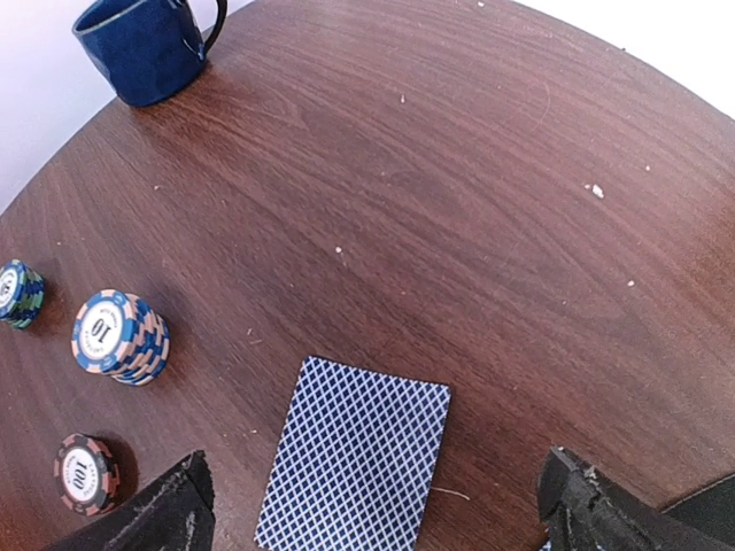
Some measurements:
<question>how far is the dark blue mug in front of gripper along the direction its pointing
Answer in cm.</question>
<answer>19.0</answer>
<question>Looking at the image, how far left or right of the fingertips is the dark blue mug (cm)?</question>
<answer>16.0 to the left</answer>
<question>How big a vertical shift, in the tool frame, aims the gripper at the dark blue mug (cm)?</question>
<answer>14.8 up</answer>
